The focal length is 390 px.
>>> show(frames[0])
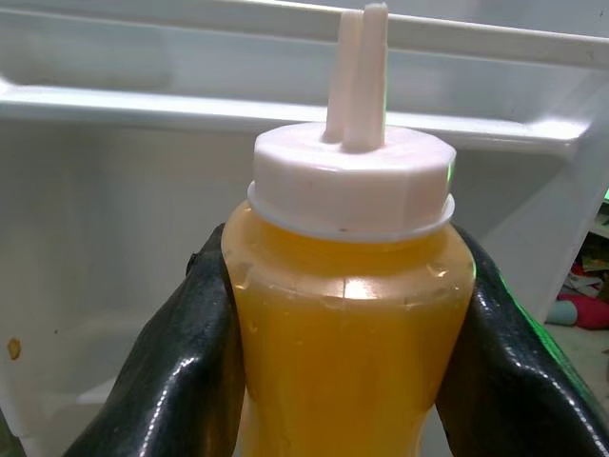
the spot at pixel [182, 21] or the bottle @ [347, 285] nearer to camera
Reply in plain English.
It's the bottle @ [347, 285].
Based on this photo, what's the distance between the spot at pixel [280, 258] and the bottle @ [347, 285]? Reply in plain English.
I'd say 1.2 centimeters.
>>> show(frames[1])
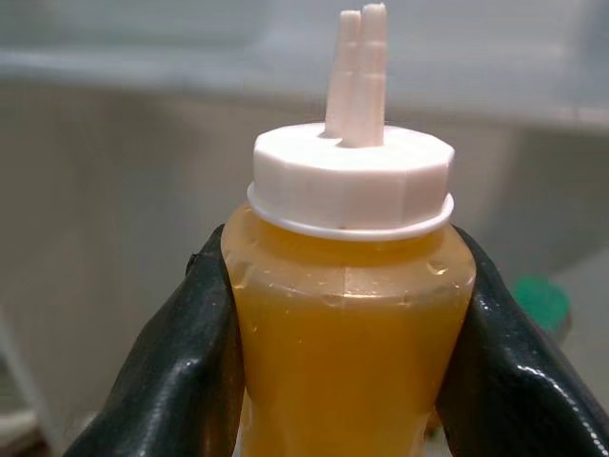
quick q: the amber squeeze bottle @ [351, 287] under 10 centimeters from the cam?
yes
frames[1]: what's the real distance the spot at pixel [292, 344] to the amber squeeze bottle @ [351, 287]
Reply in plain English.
1.4 centimeters
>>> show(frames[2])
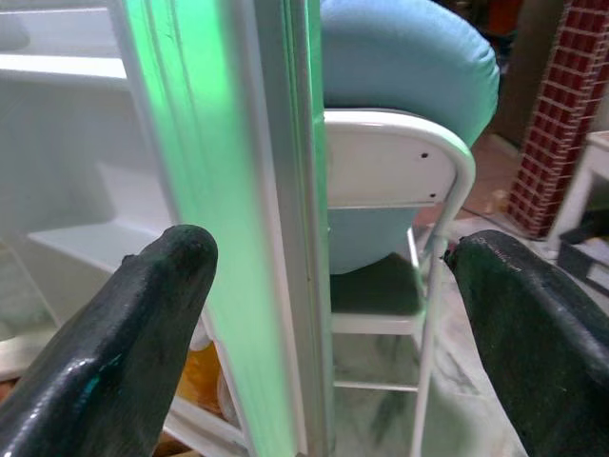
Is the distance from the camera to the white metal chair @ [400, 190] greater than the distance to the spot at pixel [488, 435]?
no
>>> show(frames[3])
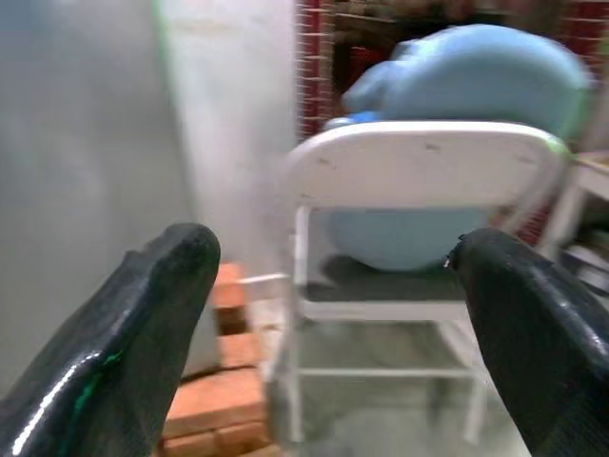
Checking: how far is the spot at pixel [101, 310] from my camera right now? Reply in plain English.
I'd say 6.2 centimeters.
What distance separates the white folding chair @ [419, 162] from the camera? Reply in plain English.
Its depth is about 55.7 centimeters.
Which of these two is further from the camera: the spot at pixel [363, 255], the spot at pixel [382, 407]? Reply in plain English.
Looks like the spot at pixel [382, 407].
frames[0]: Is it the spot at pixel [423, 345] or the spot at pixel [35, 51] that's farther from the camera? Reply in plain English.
The more distant is the spot at pixel [35, 51].
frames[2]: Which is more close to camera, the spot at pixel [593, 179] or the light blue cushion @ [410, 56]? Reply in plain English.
Should be the light blue cushion @ [410, 56].
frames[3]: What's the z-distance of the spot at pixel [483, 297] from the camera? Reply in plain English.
Close to 8.5 centimeters.
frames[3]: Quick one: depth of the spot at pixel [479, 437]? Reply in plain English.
About 87.0 centimeters from the camera.
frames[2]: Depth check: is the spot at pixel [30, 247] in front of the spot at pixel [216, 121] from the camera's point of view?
no
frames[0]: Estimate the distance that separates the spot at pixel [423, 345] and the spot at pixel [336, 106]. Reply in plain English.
Around 4.2 centimeters, point to point.
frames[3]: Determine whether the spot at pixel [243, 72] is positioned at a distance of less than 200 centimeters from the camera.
yes
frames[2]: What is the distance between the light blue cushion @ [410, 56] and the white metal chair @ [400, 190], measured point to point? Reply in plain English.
About 18.8 centimeters apart.
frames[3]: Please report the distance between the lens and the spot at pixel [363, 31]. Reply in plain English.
It's 94.9 centimeters away.
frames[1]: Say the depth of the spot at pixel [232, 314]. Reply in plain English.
The spot at pixel [232, 314] sits about 6.2 centimeters away.
